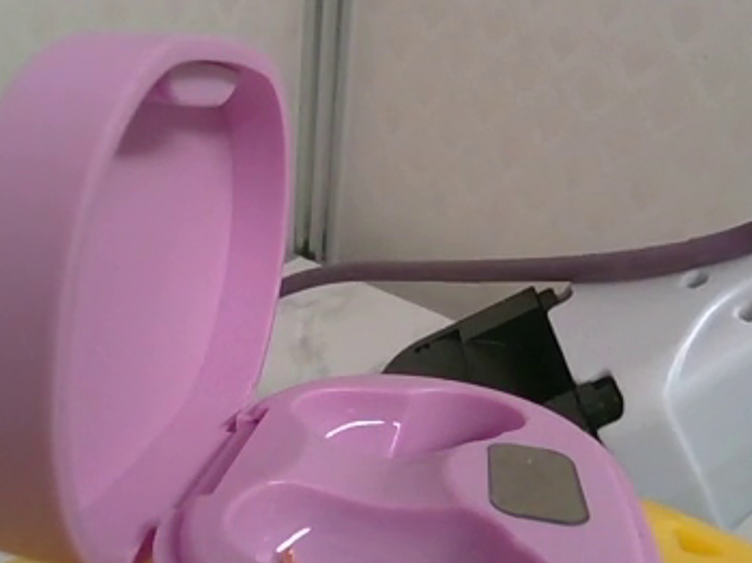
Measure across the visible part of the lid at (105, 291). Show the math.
Real size ≈ 3.6 cm
Edge pixels: (46, 559), (162, 37)
Size in pixels = √((162 - 46)² + (559 - 37)²) = 535 px
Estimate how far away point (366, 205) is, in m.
0.91
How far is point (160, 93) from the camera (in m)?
0.07
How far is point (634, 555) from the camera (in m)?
0.07
